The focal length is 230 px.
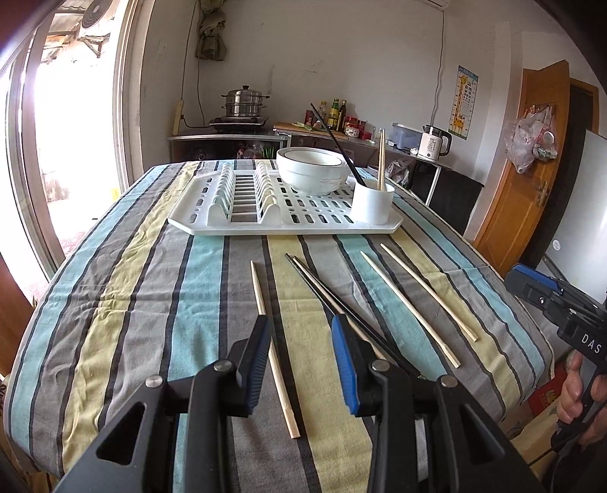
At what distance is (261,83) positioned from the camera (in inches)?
52.11

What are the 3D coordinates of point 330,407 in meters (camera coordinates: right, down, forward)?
(0.023, 0.110, 0.150)

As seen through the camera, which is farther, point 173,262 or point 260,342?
point 173,262

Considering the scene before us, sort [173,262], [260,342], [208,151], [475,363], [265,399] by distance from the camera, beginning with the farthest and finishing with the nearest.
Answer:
[208,151]
[173,262]
[475,363]
[265,399]
[260,342]

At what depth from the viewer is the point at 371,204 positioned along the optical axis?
0.35 metres

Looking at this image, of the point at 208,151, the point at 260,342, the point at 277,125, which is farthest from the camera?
the point at 208,151

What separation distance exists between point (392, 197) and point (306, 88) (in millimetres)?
1525

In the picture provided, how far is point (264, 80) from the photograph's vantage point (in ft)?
4.31

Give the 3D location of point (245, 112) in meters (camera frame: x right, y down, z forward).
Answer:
(-0.337, -0.913, 1.204)

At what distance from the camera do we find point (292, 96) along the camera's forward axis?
54.91 inches

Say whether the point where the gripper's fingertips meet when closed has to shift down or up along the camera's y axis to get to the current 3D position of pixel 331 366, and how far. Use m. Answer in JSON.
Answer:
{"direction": "down", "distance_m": 0.054}

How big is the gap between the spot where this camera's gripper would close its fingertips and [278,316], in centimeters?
8.9

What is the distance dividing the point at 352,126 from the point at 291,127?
50.8 centimetres

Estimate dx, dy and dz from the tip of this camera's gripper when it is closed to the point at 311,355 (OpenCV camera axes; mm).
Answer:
(10, 46, 56)

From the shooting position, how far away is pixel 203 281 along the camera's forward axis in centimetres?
23.8

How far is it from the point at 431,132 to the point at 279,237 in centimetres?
142.6

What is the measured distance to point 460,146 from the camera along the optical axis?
1.53 m

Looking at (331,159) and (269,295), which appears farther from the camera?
(331,159)

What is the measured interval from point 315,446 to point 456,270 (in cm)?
33.4

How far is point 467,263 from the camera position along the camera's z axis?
344mm

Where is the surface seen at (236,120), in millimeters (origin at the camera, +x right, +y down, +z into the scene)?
(-370, -824, 1160)

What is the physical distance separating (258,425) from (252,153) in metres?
1.40

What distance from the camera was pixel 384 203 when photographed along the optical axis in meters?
0.35

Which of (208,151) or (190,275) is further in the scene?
(208,151)

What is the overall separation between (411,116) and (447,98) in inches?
16.71

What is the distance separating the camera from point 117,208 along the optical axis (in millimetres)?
349

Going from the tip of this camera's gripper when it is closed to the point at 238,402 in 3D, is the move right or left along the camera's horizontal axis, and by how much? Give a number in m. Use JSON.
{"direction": "left", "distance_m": 0.019}
